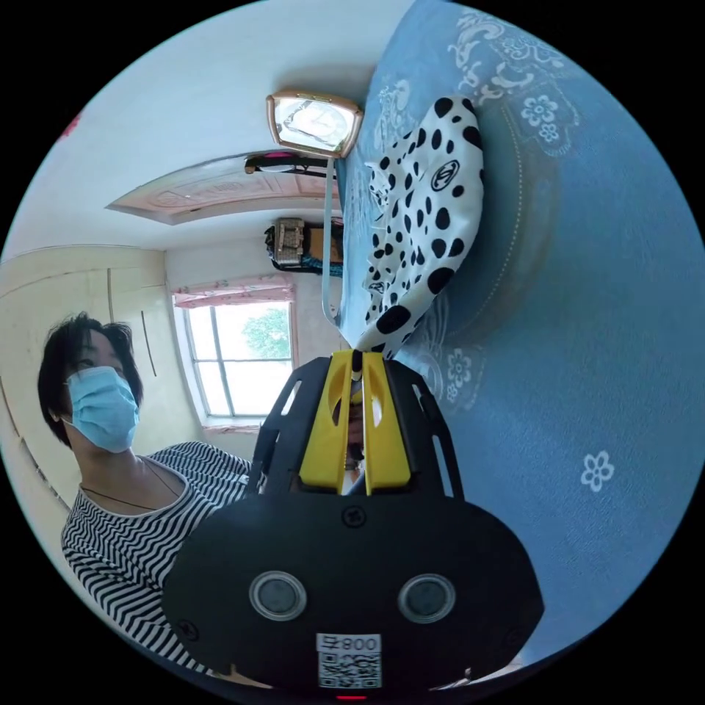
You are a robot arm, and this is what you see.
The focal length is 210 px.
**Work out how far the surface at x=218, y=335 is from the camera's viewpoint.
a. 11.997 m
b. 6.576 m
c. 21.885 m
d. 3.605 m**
d

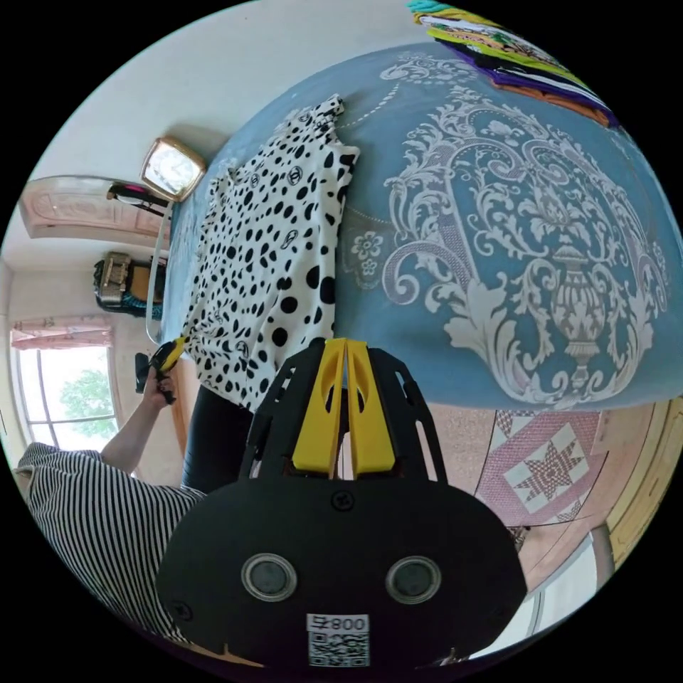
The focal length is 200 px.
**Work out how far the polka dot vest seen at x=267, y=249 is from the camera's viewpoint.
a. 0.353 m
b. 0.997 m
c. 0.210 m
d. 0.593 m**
a

